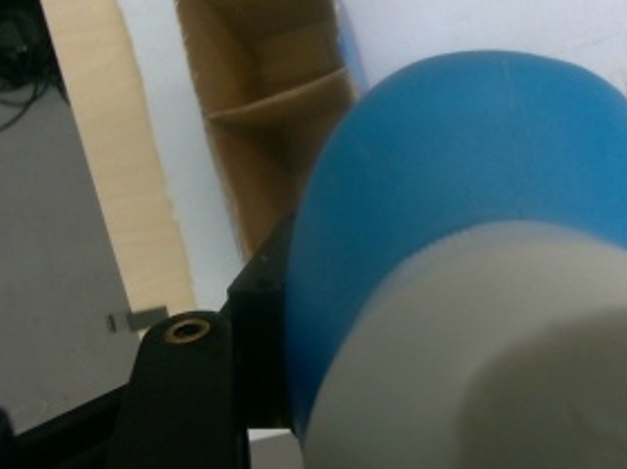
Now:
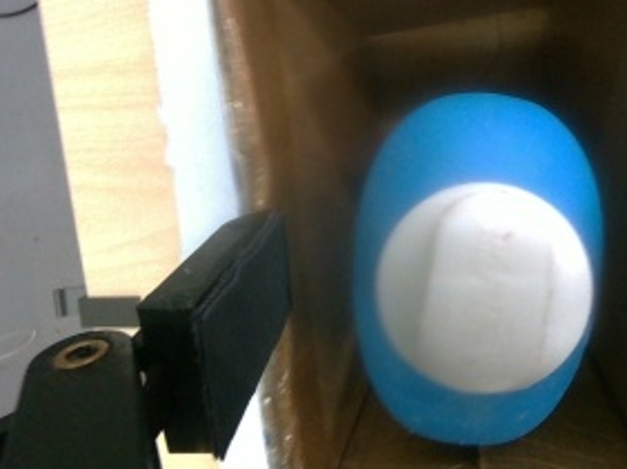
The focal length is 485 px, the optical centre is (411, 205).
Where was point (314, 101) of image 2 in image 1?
[250, 175]
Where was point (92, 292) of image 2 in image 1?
[134, 309]
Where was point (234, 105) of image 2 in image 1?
[220, 184]
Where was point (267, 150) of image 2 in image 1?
[234, 197]
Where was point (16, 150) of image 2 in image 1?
[10, 245]
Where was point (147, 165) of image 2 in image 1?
[161, 223]
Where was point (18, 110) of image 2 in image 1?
[8, 210]
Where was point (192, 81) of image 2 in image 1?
[182, 170]
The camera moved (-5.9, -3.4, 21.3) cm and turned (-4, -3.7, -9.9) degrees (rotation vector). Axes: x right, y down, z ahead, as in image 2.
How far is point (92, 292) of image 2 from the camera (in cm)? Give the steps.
In image 1: (134, 309)
Lens distortion: small
Corrected for the turn = (134, 309) rotated by (4, 3.7, 9.9) degrees = (166, 227)
Shift in x = 166 − 92 = 74 px
Pixels from centre = 166 − 411 = -245 px
Depth = (focal length × move right − pixels from centre × move ahead) ÷ shift = (485 × (-5.9) − (-245) × 21.3) ÷ 74 = (-2861.5 − (-5218.5)) ÷ 74 = 2357 ÷ 74 = 31.9 cm
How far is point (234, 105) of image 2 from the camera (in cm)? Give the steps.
In image 1: (220, 184)
Lens distortion: small
Corrected for the turn = (220, 184) rotated by (4, 3.7, 9.9) degrees = (263, 121)
Shift in x = 263 − 234 = 29 px
Pixels from centre = 263 − 411 = -148 px
Depth = (focal length × move right − pixels from centre × move ahead) ÷ shift = (485 × (-5.9) − (-148) × 21.3) ÷ 29 = (-2861.5 − (-3152.4)) ÷ 29 = 290.9 ÷ 29 = 10.0 cm
